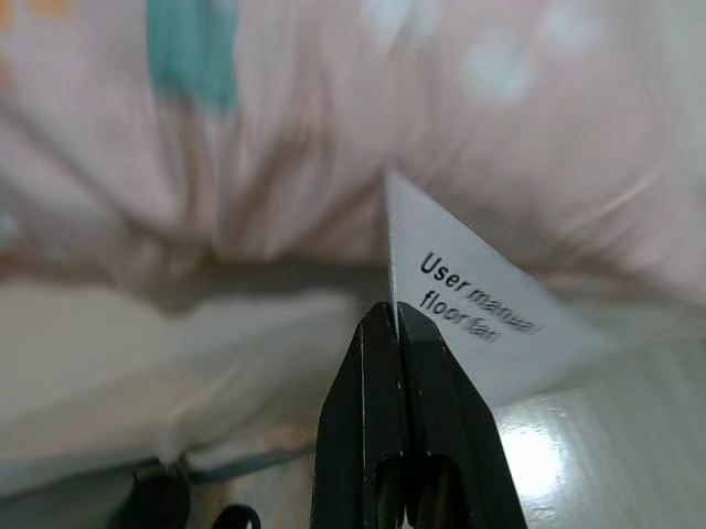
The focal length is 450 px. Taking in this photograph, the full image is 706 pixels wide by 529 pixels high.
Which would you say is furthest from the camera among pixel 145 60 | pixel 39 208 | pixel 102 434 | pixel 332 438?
pixel 102 434

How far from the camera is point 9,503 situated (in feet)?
0.96

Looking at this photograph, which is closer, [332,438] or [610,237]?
[332,438]

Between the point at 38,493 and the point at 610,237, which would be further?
the point at 38,493

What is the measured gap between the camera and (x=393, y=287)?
0.12 meters

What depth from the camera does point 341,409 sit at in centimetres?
7.5

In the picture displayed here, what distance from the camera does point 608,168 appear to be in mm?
140

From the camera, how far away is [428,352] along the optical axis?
8.4 centimetres

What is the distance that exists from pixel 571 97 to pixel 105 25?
137 mm

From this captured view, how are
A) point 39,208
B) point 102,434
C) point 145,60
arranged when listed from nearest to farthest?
point 145,60 < point 39,208 < point 102,434

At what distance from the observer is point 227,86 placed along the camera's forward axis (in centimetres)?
12.3

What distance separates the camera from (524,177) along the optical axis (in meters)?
0.13

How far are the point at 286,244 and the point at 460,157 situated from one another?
0.226 feet

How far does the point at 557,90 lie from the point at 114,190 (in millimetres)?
139

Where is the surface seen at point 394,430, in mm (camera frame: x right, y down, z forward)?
(7, 28, 70)

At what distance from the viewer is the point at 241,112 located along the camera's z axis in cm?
12.4

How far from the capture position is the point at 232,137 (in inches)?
4.98

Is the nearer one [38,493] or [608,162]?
[608,162]

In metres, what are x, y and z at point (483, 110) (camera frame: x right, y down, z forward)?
(0.038, -0.042, 0.128)

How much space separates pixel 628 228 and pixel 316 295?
13.6 cm

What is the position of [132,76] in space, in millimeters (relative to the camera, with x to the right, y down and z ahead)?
(-61, -50, 123)

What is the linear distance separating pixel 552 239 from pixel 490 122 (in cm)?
4.6

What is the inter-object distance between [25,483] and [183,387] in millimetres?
133
